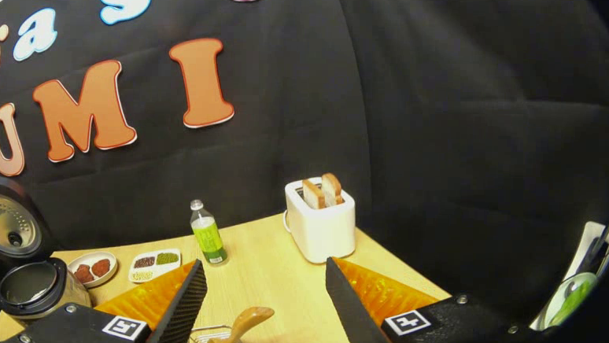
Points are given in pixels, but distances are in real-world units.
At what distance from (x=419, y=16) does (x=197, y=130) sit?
31.67 inches

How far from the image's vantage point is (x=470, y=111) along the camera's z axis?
0.564m

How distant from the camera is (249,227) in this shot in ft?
2.564

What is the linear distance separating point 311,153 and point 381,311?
80.0cm

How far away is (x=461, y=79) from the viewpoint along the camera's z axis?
54.9 centimetres

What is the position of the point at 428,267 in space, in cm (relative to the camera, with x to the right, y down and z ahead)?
(48.0, 40.9, 80.2)

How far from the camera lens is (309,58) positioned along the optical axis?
2.528ft

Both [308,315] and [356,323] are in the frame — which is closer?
[356,323]

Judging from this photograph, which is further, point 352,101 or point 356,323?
point 352,101

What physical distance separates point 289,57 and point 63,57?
0.786m

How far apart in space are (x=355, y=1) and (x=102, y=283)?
1.349m

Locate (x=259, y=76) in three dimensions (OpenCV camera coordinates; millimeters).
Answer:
(-136, -339, 733)

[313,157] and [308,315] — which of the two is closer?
[308,315]

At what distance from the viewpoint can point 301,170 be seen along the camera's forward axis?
0.887m

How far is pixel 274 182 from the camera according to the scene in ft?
2.839

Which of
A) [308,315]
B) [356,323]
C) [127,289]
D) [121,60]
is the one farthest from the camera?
[121,60]

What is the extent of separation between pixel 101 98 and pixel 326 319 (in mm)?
886

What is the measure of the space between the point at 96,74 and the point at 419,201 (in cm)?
115.8

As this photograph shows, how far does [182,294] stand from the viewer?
10.0 cm

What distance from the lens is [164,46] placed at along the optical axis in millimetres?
587

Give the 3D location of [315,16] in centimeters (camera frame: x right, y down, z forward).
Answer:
(6.4, -61.1, 72.7)

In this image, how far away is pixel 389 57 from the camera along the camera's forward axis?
0.720 m

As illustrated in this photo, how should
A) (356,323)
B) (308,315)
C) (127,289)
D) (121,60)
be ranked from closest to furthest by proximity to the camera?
(356,323), (308,315), (127,289), (121,60)
